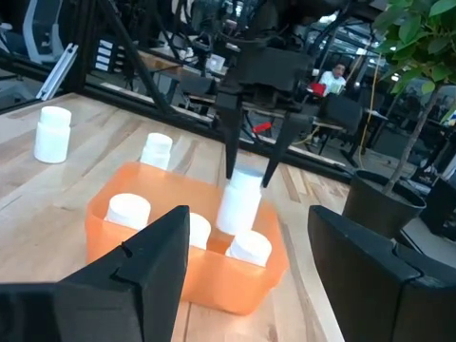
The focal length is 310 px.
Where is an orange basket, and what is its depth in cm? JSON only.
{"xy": [227, 285], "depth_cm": 27.8}
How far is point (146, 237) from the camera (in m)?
0.081
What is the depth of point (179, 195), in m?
0.380
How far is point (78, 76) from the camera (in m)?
0.701
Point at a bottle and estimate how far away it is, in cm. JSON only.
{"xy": [52, 137], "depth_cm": 40.6}
